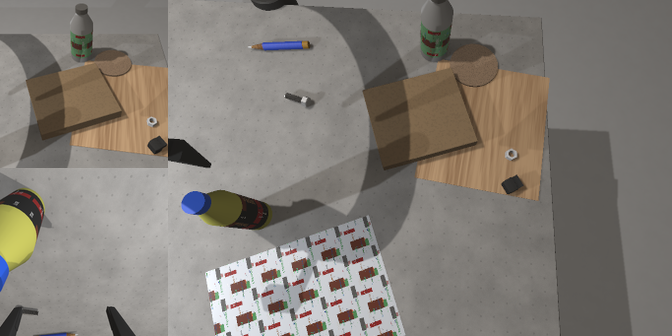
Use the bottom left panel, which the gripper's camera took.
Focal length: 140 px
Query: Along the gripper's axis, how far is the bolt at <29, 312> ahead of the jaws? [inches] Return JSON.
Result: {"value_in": 5.2}
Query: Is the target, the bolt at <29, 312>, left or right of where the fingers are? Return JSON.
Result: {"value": "left"}
